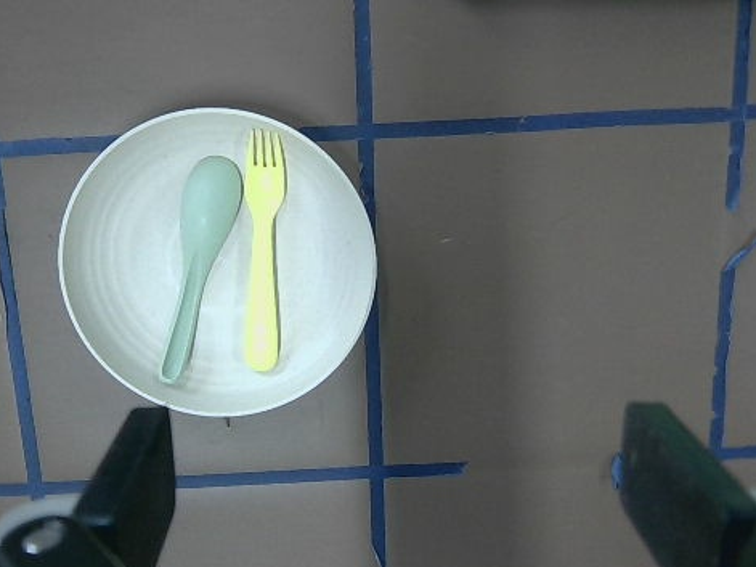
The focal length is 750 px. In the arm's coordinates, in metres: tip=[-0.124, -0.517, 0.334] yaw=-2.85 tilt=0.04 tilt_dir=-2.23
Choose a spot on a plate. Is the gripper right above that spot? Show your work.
Plate: at (113, 275)
Going straight down, the gripper lands at: (354, 211)
Error right in the image ≈ -0.158 m
Error up in the image ≈ -0.040 m
Image right, in the arm's axes = (cos(yaw), sin(yaw)) = (cos(-2.85), sin(-2.85)) = (-0.958, -0.287)
Image up, in the arm's axes = (-sin(yaw), cos(yaw)) = (0.287, -0.958)
Move = error right * image right + error up * image up = -0.158 * (-0.958, -0.287) + (-0.040) * (0.287, -0.958) = (0.140, 0.084) m
New position = tip + move = (-0.124, -0.517) + (0.140, 0.084) = (0.016, -0.433) m
Distance to move = sqrt(0.140^2 + 0.084^2) = 0.163 m
Lined up (within 0.02 m)? 0.163 >= 0.02, so no
